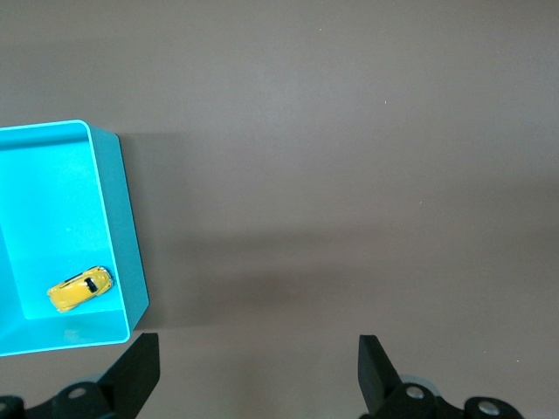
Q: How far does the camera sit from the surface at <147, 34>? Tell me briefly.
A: That's 20.2 inches.
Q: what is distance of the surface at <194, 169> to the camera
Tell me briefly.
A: About 21.7 inches.
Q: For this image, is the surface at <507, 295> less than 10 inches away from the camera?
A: no
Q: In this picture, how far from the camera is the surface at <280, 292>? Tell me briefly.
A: Approximately 23.2 inches.
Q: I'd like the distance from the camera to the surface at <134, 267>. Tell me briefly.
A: Approximately 20.9 inches.
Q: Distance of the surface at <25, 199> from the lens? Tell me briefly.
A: Estimated at 21.7 inches.
